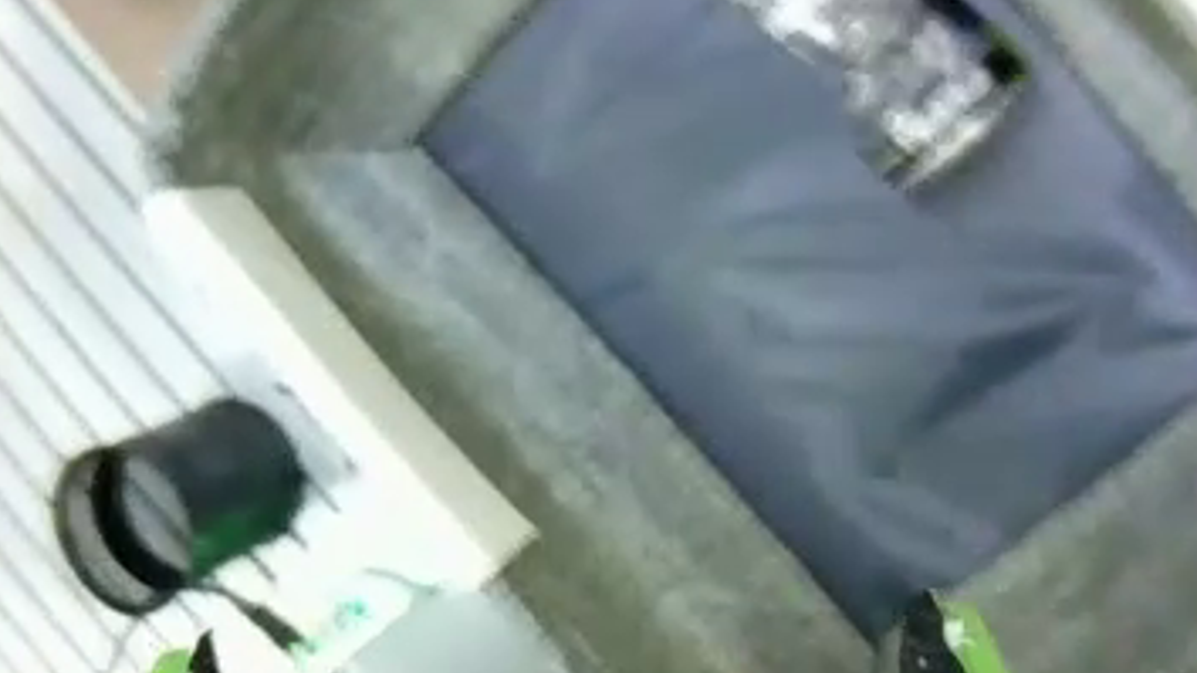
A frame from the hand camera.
Can you estimate how wide the black can actually is (mm)? Digits only. 70
What's the z-distance of the black can from the camera (mm)? Digits only. 552
